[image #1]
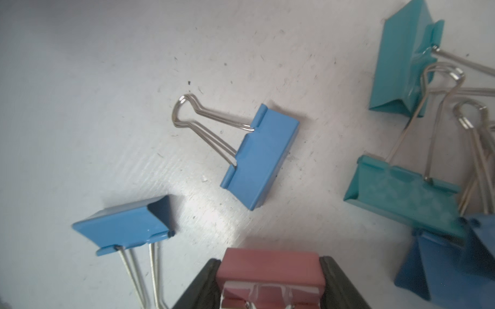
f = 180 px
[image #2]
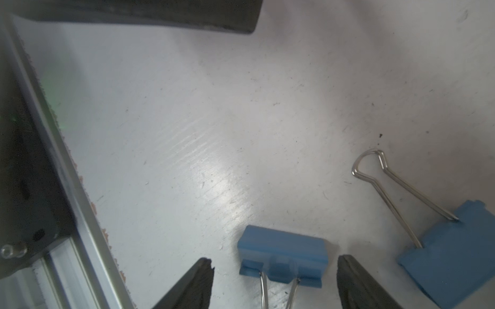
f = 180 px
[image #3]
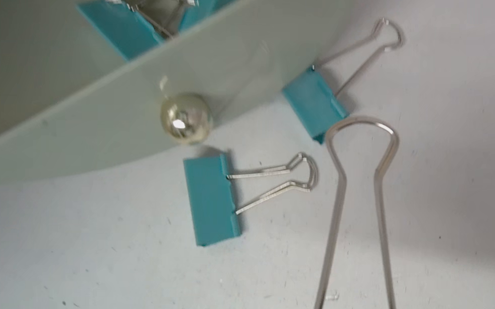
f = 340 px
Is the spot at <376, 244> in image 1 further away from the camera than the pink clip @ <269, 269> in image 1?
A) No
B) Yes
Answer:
B
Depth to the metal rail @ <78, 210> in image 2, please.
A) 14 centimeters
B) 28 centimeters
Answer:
A
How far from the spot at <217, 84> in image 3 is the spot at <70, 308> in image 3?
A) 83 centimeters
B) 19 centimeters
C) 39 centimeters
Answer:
B
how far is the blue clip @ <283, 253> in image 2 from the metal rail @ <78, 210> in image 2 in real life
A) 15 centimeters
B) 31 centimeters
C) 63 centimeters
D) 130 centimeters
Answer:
A
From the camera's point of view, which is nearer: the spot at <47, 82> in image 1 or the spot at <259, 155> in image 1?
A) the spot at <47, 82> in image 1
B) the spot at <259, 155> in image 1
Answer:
B
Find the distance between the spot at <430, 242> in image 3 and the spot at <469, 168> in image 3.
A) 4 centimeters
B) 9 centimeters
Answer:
A
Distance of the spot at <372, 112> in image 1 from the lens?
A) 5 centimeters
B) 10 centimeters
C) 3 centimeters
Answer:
B
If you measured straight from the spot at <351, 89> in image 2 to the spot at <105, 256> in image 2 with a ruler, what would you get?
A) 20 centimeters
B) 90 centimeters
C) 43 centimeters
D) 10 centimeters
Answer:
A
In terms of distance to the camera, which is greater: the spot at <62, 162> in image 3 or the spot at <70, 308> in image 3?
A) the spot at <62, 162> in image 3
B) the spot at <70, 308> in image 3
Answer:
B
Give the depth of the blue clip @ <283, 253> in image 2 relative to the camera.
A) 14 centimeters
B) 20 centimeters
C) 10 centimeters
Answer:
C
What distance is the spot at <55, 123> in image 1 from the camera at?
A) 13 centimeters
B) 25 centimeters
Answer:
A
